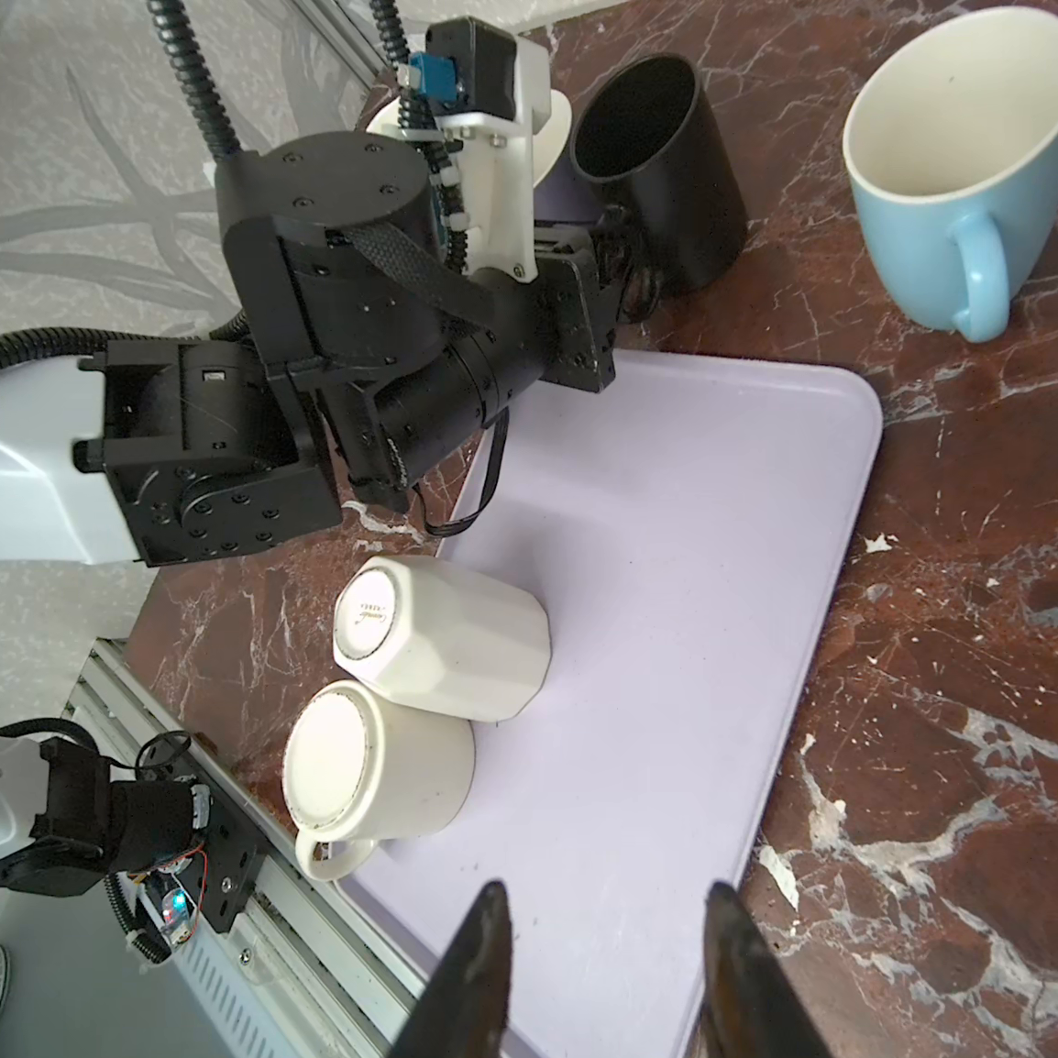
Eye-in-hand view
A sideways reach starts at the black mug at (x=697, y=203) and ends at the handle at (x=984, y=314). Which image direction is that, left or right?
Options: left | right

right

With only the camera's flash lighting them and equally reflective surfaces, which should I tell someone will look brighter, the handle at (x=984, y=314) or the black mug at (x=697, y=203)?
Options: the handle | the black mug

the handle

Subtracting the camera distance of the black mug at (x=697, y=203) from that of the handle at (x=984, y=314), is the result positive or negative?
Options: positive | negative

negative

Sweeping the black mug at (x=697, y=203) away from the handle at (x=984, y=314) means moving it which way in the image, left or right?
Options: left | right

left

